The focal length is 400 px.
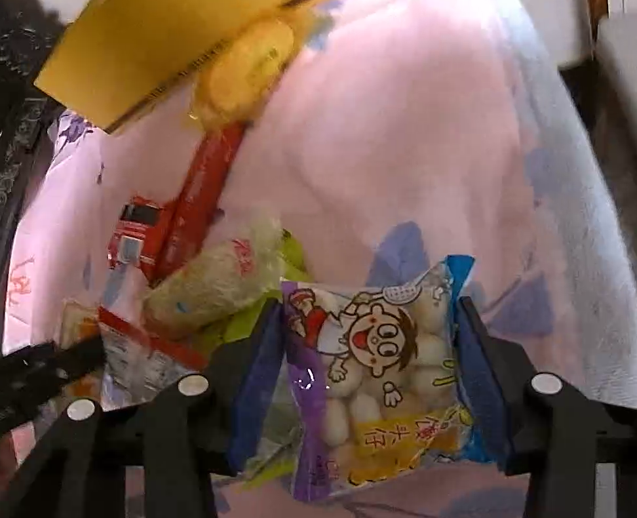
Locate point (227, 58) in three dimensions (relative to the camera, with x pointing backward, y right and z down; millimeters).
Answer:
(-242, -65, -131)

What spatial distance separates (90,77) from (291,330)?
1.169 ft

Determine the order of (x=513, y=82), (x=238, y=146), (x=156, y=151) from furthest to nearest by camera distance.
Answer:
(x=156, y=151)
(x=238, y=146)
(x=513, y=82)

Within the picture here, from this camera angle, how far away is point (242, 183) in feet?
0.790

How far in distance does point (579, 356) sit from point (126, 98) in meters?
0.421

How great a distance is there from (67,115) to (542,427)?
0.789m

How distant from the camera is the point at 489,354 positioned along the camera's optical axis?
0.284 feet

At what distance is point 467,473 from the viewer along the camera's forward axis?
121 mm

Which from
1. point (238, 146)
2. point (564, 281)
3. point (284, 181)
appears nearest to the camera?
point (564, 281)

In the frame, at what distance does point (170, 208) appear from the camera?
0.263 metres

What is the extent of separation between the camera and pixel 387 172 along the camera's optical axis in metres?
0.181

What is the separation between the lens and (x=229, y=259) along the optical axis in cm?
18.0

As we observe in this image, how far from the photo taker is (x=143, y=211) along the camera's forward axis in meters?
0.275

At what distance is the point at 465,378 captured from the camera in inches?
3.93

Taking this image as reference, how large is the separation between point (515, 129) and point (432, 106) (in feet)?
0.146

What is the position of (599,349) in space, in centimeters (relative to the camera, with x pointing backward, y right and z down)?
(-11.0, 9.3, 3.4)

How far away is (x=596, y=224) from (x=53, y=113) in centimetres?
80.4

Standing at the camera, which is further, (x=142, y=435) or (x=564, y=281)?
(x=564, y=281)

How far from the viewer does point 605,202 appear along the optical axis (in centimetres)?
13.1

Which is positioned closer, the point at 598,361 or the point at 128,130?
the point at 598,361

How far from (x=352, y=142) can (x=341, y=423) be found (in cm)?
14.0

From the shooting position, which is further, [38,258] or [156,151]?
[38,258]

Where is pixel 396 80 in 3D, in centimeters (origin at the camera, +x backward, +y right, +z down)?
(-19.6, 4.0, -9.4)
